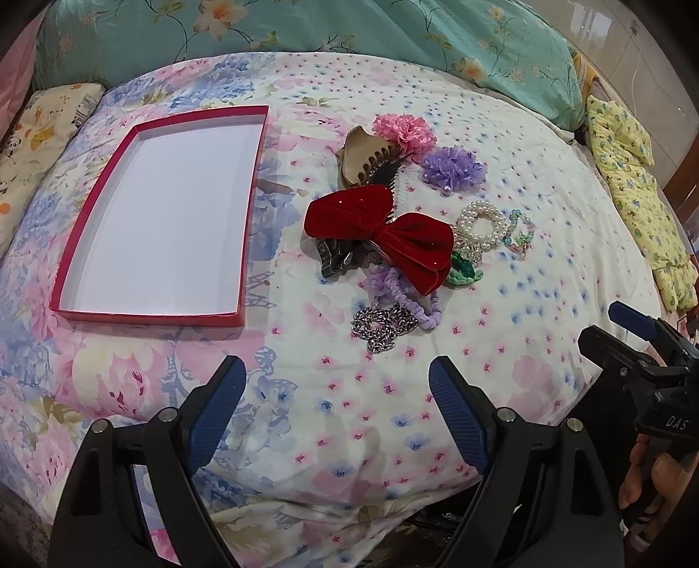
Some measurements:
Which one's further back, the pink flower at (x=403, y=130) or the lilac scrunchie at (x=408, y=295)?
The pink flower.

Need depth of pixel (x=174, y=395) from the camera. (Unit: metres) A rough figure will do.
0.17 m.

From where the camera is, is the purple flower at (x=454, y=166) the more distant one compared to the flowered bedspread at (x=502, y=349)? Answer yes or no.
Yes.

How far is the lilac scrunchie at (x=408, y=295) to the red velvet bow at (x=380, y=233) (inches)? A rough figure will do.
2 in.

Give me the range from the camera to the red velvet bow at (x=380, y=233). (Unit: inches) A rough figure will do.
9 in.

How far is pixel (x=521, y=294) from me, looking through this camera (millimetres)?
222 mm.

